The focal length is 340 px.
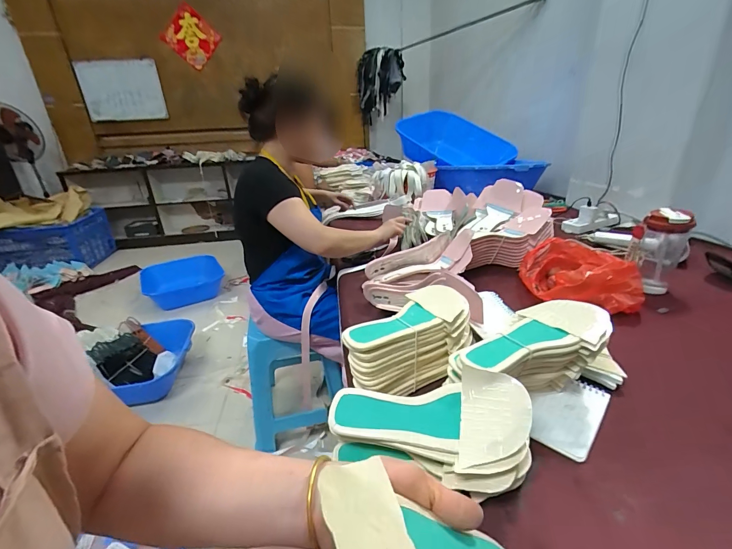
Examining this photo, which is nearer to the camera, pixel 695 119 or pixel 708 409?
pixel 708 409

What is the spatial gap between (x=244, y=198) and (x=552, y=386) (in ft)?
3.110

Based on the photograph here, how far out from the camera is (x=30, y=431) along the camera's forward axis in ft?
0.557

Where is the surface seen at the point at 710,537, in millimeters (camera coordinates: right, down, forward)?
(341, 260, 341)

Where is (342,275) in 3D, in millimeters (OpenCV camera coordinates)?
(-67, 3, 953)

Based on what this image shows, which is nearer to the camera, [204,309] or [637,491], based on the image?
[637,491]

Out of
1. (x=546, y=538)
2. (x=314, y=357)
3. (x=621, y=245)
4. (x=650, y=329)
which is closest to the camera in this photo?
(x=546, y=538)

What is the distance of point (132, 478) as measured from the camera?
10.11 inches

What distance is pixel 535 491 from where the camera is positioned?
0.401 meters

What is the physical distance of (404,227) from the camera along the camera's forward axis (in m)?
1.038

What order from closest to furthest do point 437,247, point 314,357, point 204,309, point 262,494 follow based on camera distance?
point 262,494, point 437,247, point 314,357, point 204,309

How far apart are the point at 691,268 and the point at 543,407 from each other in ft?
2.410

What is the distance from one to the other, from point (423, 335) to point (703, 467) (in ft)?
1.170

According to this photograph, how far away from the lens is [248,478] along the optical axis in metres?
0.244

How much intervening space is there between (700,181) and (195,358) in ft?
7.159

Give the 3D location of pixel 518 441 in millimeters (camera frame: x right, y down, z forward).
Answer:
(163, 179, 368)

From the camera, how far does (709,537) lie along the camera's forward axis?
34.0 cm

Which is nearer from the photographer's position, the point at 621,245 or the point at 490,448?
the point at 490,448

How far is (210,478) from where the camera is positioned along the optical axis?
0.248 m

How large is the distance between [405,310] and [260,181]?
0.666 m

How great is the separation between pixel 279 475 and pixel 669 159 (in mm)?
1483

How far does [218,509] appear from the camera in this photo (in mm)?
232

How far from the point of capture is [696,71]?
1.006m
